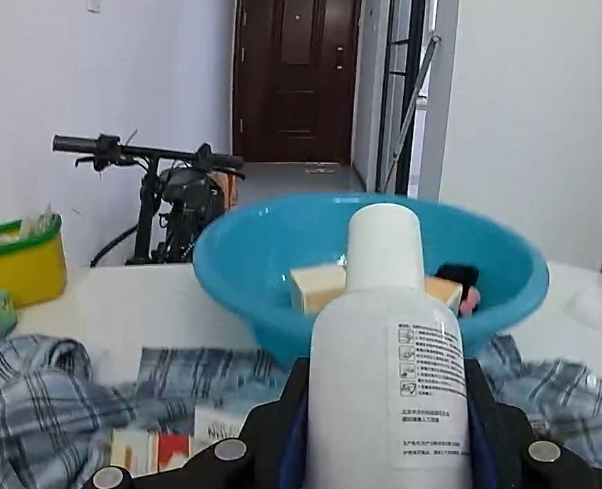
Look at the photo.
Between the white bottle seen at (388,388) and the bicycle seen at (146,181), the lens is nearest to the white bottle.
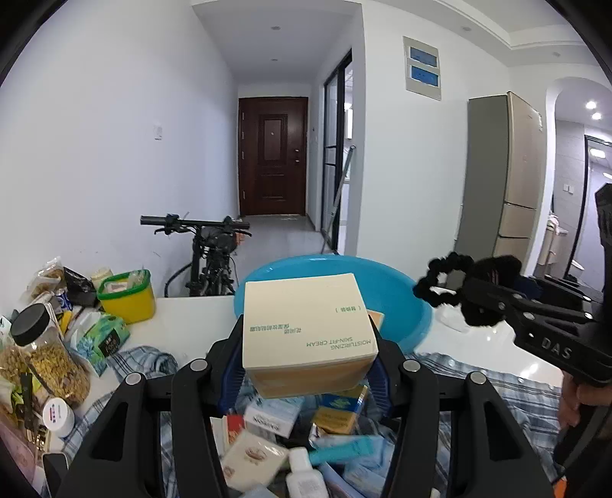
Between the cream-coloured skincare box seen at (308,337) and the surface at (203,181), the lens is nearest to the cream-coloured skincare box seen at (308,337).
